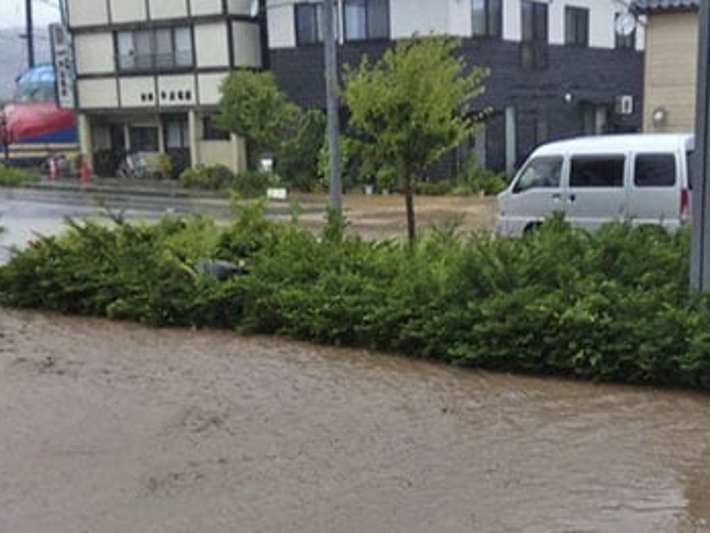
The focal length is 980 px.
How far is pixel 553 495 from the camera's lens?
17.0 feet

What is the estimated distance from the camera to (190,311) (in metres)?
10.0

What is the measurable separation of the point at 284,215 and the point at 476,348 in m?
15.3

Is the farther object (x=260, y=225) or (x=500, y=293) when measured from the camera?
(x=260, y=225)

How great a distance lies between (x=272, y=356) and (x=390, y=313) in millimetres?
1109

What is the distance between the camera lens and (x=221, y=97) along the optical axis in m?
29.1

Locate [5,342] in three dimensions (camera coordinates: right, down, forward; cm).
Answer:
(-327, 71, 965)

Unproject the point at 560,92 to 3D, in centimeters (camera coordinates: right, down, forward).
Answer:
(626, -530, 2961)

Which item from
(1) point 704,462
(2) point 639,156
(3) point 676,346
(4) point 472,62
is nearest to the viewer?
(1) point 704,462

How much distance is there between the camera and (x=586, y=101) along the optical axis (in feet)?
101

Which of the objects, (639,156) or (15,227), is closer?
(639,156)

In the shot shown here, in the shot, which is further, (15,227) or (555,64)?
(555,64)

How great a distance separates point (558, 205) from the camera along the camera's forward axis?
1401cm

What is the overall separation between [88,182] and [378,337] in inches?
1085

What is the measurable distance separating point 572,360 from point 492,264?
1.17 m

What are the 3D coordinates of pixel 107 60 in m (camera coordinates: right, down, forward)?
(-8.37, -7.02, 34.62)

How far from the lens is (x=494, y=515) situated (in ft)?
16.3

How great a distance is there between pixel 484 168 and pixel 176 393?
2103 cm

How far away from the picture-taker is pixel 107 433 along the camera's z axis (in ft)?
21.9

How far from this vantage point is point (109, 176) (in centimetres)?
3629

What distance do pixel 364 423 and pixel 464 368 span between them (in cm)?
153

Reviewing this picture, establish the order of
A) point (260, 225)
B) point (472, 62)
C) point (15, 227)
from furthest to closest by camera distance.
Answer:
1. point (472, 62)
2. point (15, 227)
3. point (260, 225)

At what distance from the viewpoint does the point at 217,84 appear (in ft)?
103
